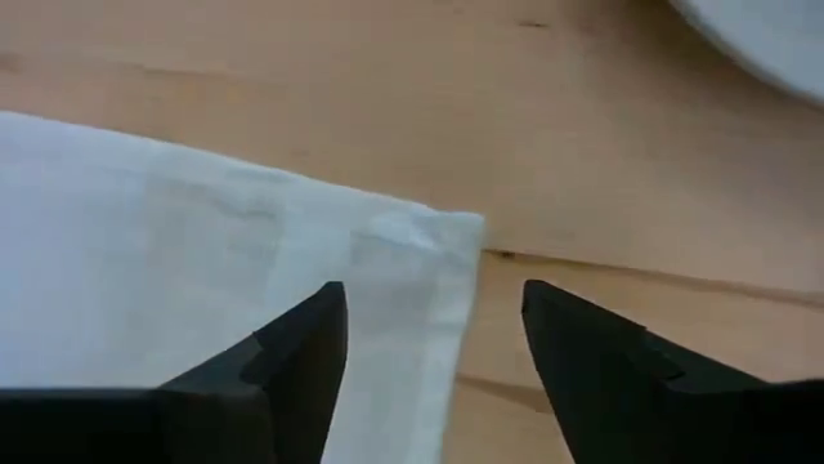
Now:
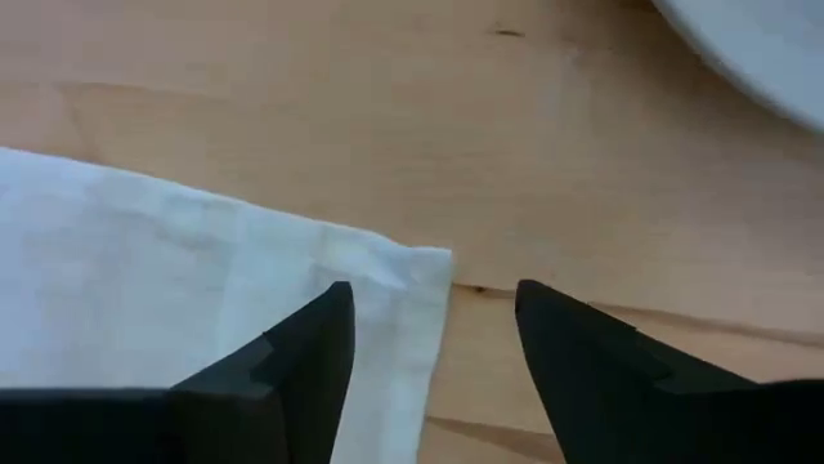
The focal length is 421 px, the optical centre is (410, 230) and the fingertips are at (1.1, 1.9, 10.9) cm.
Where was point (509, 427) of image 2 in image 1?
[534, 387]
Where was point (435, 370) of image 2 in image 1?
[465, 331]
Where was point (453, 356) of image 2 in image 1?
[482, 317]
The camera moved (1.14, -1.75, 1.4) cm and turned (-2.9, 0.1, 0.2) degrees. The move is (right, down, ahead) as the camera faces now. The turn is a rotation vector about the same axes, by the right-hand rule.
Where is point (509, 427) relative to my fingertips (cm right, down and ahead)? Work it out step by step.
In image 1: (534, 387)
Lens distortion: small
With the camera's turn undone = (534, 387) rotated by (2.9, -0.1, -0.2) degrees = (532, 363)
Disparity in y = 363 − 427 = -64 px
Pixels from centre = 363 − 230 = 133 px
Depth = (focal length × move down − pixels from centre × move ahead) / disparity = (421 × (-1.75) − 133 × 1.4) / (-64) = (-736.75 − 186.2) / (-64) = -922.95 / (-64) = 14.4 cm
Right of the camera = (x − centre x) × depth / focal length = (509 − 410) × 14.4 / 421 = 3.4 cm
Down from the camera = (y − centre y) × depth / focal length = (427 − 230) × 14.4 / 421 = 6.7 cm
Offset = (right, down, depth) − fingertips = (3.4, 6.7, 14.4) − (1.1, 1.9, 10.9) = (2.3, 4.8, 3.5) cm
If I closed now, would that point be between the fingertips? no
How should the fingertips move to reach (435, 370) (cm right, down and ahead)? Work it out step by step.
In image 1: (465, 331)
Lens distortion: small
With the camera's turn undone = (465, 331) rotated by (2.9, -0.1, -0.2) degrees = (464, 309)
Disparity in y = 309 − 370 = -61 px
Pixels from centre = 309 − 230 = 79 px
Depth = (focal length × move down − pixels from centre × move ahead) / disparity = (421 × (-1.75) − 79 × 1.4) / (-61) = (-736.75 − 110.6) / (-61) = -847.35 / (-61) = 13.9 cm
Right of the camera = (x − centre x) × depth / focal length = (435 − 410) × 13.9 / 421 = 0.8 cm
Down from the camera = (y − centre y) × depth / focal length = (370 − 230) × 13.9 / 421 = 4.6 cm
Offset = (right, down, depth) − fingertips = (0.8, 4.6, 13.9) − (1.1, 1.9, 10.9) = (-0.3, 2.7, 3.0) cm
If I closed now, would that point be between the fingertips? no
